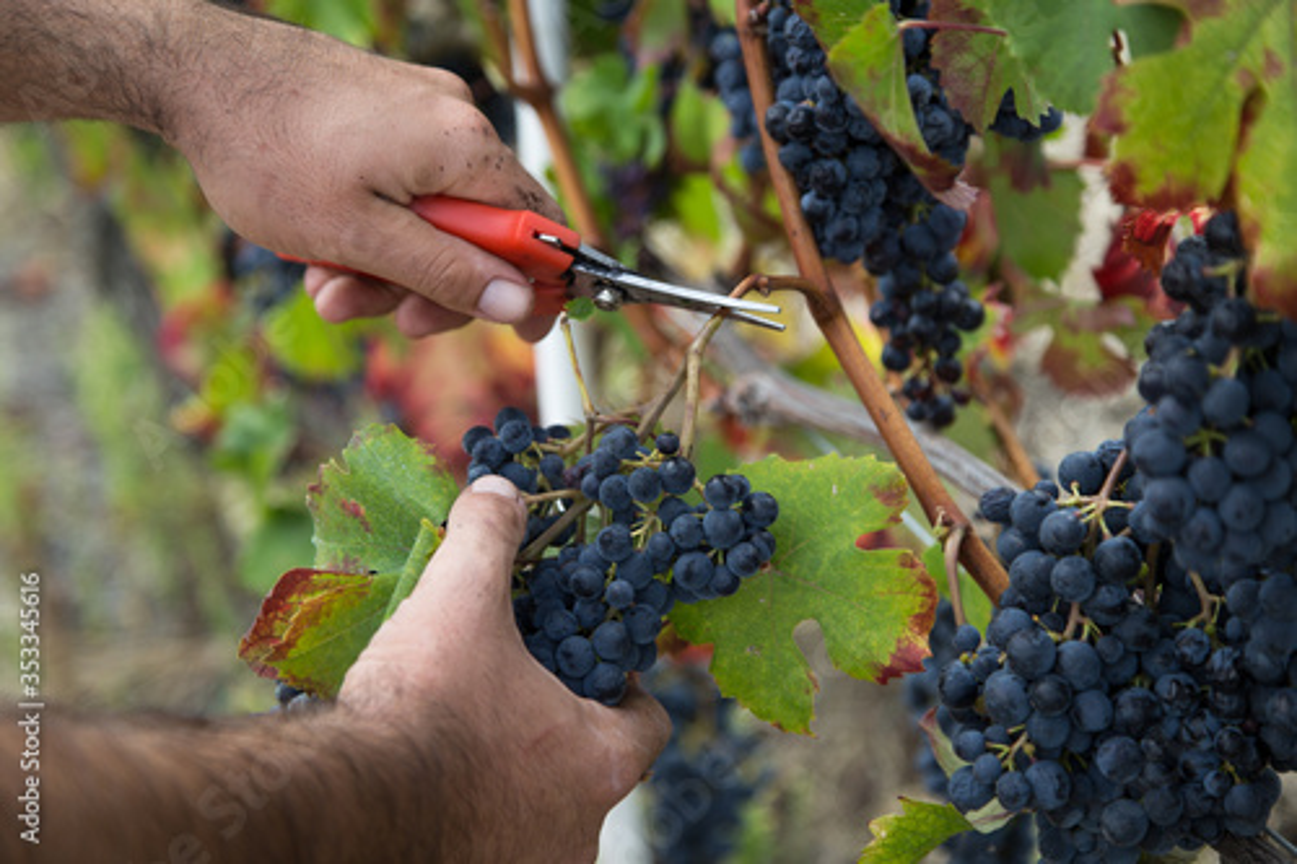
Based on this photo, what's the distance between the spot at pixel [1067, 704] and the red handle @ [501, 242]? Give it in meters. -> 0.262
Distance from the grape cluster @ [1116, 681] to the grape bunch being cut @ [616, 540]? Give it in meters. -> 0.162
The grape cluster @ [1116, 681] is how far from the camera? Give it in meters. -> 0.522
